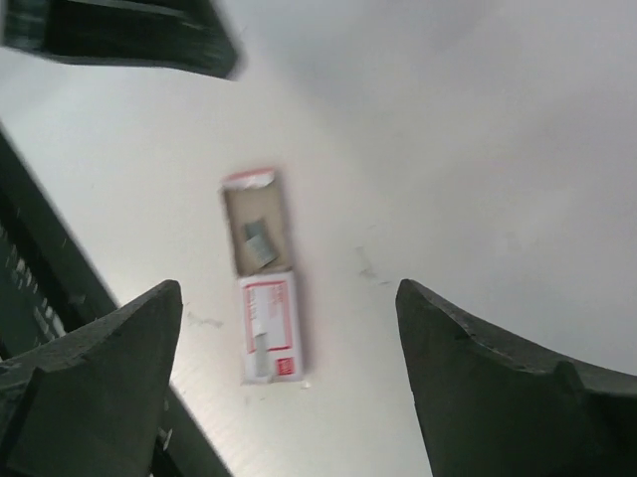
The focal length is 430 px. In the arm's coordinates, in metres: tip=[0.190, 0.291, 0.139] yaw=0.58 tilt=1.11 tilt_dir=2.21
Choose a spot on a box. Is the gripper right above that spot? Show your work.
Box: at (271, 350)
Going straight down, the gripper lands at: (316, 307)
Offset right in the picture ≈ -0.027 m
Offset up in the picture ≈ -0.027 m
Picture right, in the arm's axes = (cos(yaw), sin(yaw)) = (cos(0.58), sin(0.58)) = (0.836, 0.548)
Picture up, in the arm's axes = (-sin(yaw), cos(yaw)) = (-0.548, 0.836)
Move = offset right · picture right + offset up · picture up = -0.027 · (0.836, 0.548) + (-0.027) · (-0.548, 0.836) = (-0.008, -0.037) m
New position = tip + move = (0.190, 0.291) + (-0.008, -0.037) = (0.182, 0.254) m
Length of the move = √((-0.008)² + (-0.037)²) = 0.038 m
Lined up (within 0.02 m)? 0.038 ≥ 0.02, so no
